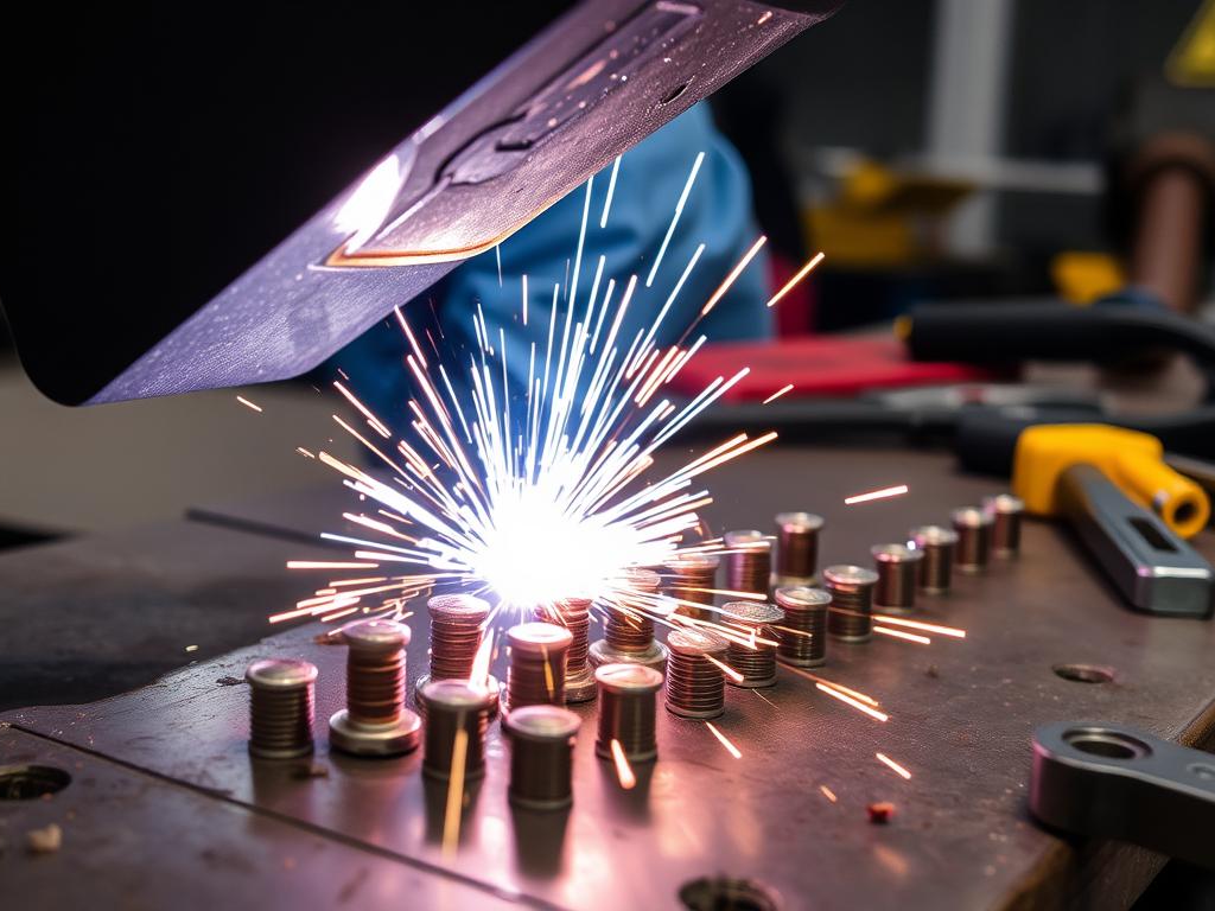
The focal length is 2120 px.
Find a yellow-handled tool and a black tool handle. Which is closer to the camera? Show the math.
Yellow-handled tool: at (1114, 465), depth ~ 99.1 cm
Black tool handle: at (1081, 337), depth ~ 126.2 cm
Depths: 99.1 < 126.2
Closer: yellow-handled tool
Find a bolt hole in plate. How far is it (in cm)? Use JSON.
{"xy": [19, 782], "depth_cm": 66.4}
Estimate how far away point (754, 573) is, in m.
0.83
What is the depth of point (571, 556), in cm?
83.0
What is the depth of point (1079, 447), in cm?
100.2
